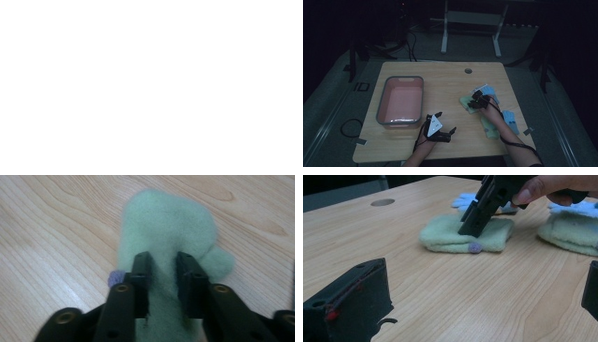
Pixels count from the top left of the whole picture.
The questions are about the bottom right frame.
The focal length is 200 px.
What's the depth of the point at (592, 227) in this frame (meters)? Roughly is fine. Answer in a sentence. -> It's 0.23 meters away.
Say whether the point at (455, 295) is located less than 0.4 meters from the camera that shot this. Write 1 for yes and 0 for no. -> 1
How much is the distance from the blue glove at (582, 208) to the point at (592, 227) (meters)? Roughly is fine. Answer in a sentence. -> It's about 0.10 meters.
Camera distance of the point at (525, 242) (meters)? Roughly is fine. Answer in a sentence. -> It's roughly 0.26 meters from the lens.
Depth estimate for the blue glove at (582, 208), please. In meters, please. Roughly is fine. Answer in a sentence. -> I'd say 0.31 meters.
What is the Euclidean distance between the point at (495, 252) and the point at (525, 242) (meters)? Roughly is fine. Tell me briefly. -> Around 0.05 meters, point to point.
